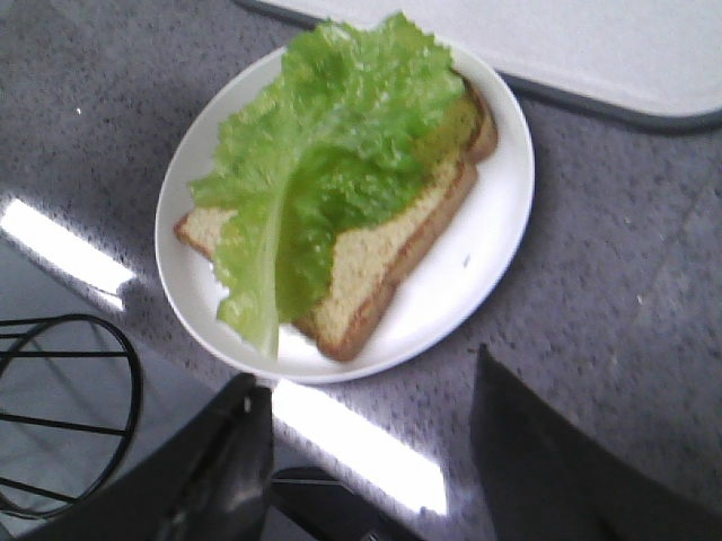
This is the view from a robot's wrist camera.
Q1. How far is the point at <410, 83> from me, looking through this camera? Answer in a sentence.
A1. The camera is 23.7 cm from the point at <410, 83>.

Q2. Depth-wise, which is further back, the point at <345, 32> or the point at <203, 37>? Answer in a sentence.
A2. The point at <203, 37>, it's more distant.

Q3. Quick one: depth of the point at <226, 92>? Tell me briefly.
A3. 29.9 cm from the camera.

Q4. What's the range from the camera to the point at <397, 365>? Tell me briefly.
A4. 24.0 cm.

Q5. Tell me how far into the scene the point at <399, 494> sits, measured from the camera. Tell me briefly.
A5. Close to 22.3 cm.

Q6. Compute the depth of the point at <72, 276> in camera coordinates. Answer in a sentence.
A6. I'd estimate 31.8 cm.

